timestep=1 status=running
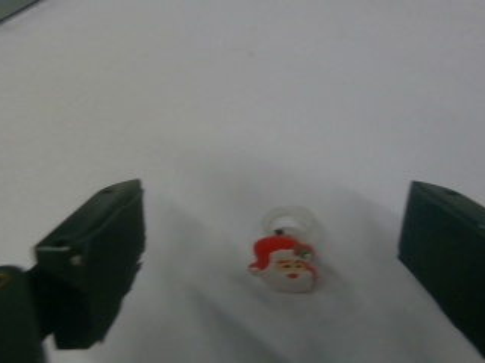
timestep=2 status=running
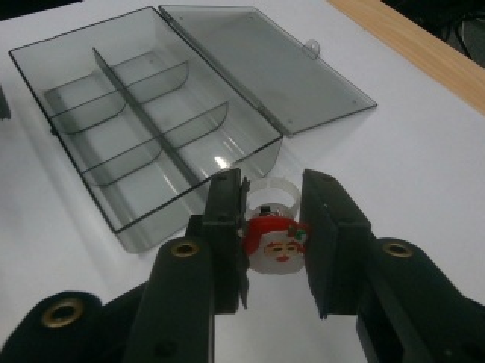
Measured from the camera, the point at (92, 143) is 26 centimeters away.
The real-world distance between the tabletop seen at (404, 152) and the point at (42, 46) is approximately 30 centimeters.
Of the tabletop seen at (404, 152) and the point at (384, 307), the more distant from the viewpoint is the tabletop seen at (404, 152).
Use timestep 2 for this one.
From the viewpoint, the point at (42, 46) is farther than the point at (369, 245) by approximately 18 centimeters.
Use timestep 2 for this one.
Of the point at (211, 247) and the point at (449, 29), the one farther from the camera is the point at (449, 29).
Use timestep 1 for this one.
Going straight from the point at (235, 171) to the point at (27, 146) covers 11 centimeters.
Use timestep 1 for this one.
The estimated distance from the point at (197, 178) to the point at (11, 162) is 9 centimeters.
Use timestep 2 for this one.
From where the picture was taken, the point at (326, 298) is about 8 centimeters away.
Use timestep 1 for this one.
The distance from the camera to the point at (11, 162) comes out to 16 centimeters.
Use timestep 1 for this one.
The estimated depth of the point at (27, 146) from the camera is 16 centimeters.
